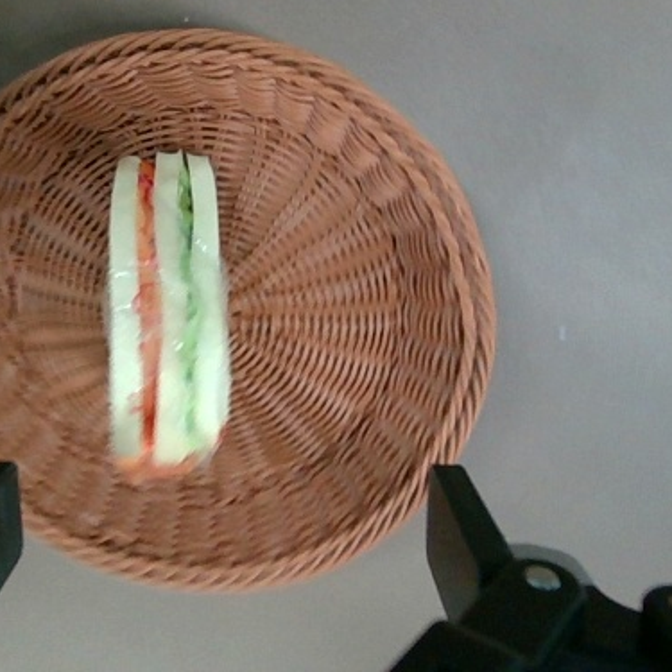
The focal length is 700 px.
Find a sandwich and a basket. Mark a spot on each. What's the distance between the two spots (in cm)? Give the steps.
Sandwich: pixel (165, 312), depth ≈ 30.1 cm
Basket: pixel (368, 280), depth ≈ 37.2 cm
Difference across the image ≈ 9.7 cm
Depth difference = 37.2 - 30.1 = 7.1 cm
Total distance = √(difference across the image² + depth difference²) = √(9.7² + 7.1²) = 12.0 cm
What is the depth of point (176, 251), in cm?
31.7
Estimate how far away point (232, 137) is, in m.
0.36
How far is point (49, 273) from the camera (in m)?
0.38
